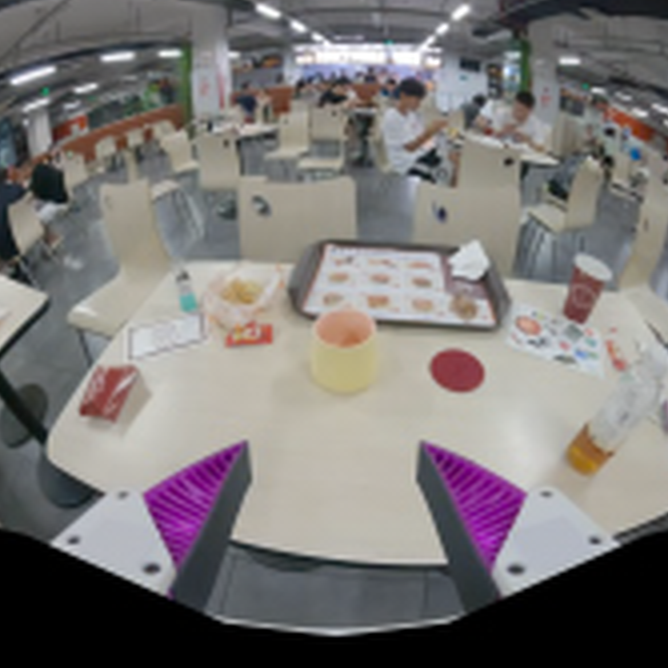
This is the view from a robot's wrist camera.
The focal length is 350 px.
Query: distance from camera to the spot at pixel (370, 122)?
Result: about 418.4cm
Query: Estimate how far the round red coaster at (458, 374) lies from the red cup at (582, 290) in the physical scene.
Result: about 33.4cm
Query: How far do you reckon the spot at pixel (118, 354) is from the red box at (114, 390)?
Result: about 14.4cm
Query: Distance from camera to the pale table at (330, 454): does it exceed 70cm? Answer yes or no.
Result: no
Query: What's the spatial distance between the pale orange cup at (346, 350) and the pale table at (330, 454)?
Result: about 13.5cm
